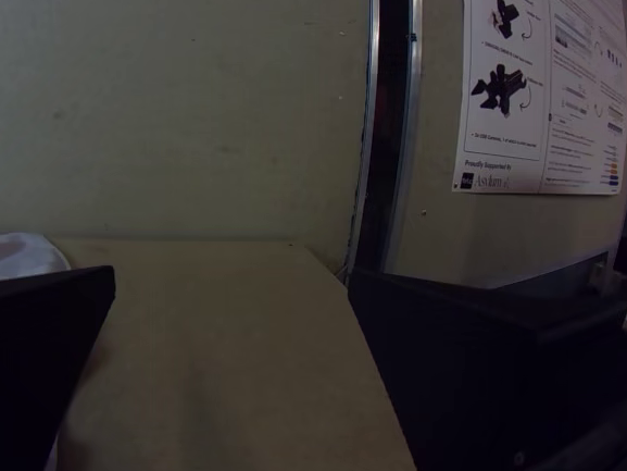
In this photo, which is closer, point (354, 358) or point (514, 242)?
point (354, 358)

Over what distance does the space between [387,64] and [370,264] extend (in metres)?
0.363

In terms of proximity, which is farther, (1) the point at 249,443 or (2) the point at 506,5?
(2) the point at 506,5

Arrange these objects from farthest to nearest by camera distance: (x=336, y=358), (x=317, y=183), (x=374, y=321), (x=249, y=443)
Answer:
(x=317, y=183)
(x=336, y=358)
(x=249, y=443)
(x=374, y=321)

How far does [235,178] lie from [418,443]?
0.522 meters

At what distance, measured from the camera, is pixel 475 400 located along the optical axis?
0.062 m

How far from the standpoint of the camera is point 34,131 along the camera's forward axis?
16.41 inches

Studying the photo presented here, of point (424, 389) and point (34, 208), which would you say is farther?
point (34, 208)

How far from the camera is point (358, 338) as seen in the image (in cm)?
36.4

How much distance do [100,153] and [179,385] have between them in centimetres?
37.7

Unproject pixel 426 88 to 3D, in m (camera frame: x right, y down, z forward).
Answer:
(0.217, -0.256, 0.626)

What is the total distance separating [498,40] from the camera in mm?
653

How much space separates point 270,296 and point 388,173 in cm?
34.6

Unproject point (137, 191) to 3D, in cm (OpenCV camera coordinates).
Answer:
(-25.9, -6.1, 50.8)

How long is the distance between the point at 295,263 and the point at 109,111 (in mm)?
345

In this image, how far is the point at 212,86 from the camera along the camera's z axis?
500 mm

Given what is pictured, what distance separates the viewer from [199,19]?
0.459 meters

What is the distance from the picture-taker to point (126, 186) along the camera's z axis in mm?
499

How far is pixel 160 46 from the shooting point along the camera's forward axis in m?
0.451

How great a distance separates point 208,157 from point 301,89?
18.1cm

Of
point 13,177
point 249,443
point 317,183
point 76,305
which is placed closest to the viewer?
point 76,305

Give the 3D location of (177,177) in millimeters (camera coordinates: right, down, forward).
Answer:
(-201, -84, 525)

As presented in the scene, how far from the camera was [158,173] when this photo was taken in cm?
51.1
